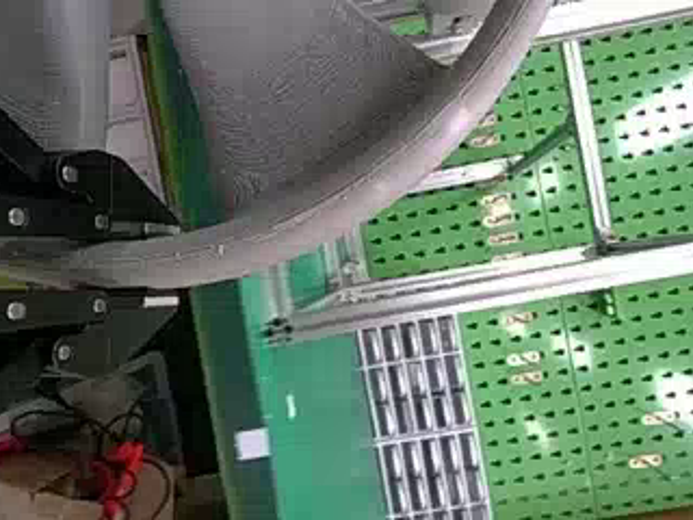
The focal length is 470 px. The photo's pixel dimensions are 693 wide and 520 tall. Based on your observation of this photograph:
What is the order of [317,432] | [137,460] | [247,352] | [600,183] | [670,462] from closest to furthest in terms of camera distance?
[247,352], [317,432], [600,183], [137,460], [670,462]

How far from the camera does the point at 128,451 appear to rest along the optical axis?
788 mm

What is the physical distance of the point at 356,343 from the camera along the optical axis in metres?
1.03

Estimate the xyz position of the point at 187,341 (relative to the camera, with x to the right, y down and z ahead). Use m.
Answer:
(-0.424, 0.218, 1.266)

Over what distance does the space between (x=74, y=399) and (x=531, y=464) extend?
3.378 ft

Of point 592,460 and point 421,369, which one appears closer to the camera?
point 421,369

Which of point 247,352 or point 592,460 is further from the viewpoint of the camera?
point 592,460

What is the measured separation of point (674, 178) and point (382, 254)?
750 millimetres

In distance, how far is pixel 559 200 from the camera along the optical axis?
1142 mm

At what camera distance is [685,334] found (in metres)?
1.11

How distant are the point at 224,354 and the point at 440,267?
90.8cm

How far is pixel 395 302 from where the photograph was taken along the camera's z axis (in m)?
0.35

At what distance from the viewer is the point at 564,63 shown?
71.0 cm

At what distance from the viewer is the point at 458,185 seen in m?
1.16

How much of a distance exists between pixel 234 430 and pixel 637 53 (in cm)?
130.6

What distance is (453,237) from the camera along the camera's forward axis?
3.820ft

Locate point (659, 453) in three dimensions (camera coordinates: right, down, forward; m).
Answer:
(0.779, 0.483, 1.114)

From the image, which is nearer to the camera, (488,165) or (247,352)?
(247,352)

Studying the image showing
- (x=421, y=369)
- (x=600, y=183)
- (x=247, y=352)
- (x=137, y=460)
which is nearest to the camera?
(x=247, y=352)

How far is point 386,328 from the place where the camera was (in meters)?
1.03

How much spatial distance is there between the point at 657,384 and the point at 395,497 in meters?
0.71

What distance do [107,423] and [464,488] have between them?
73.3cm

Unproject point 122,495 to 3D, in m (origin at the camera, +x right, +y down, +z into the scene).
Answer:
(-0.361, 0.380, 0.760)
